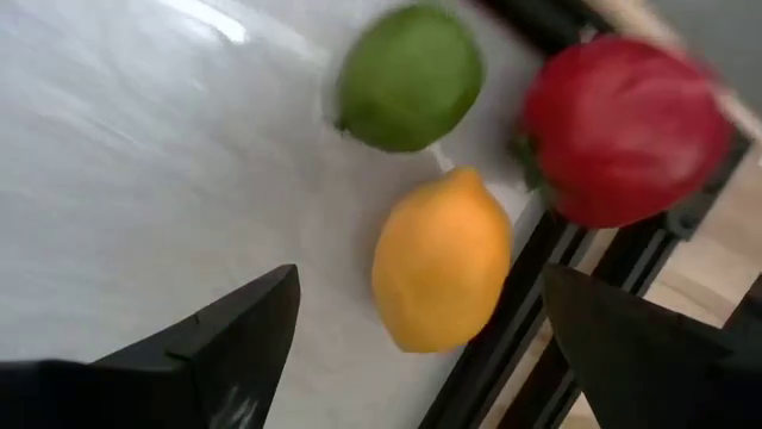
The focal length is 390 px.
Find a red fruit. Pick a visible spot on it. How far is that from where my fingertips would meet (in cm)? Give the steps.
Where the fingertips would meet: at (423, 283), depth ~ 10.9 cm
Red fruit: at (623, 126), depth ~ 11.7 cm
Forward = object depth - fingertip depth = 11.7 - 10.9 = 0.8 cm
Right of the fingertips ~ 6.1 cm
Down from the fingertips ~ -4.6 cm
Distance = sqrt(forward**2 + right**2 + down**2) = sqrt(0.8**2 + 6.1**2 + (-4.6)**2) = 7.7 cm
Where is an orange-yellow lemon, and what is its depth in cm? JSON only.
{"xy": [441, 259], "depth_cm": 13.0}
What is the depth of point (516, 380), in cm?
20.8
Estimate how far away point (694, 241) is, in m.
0.22
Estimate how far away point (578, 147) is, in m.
0.12
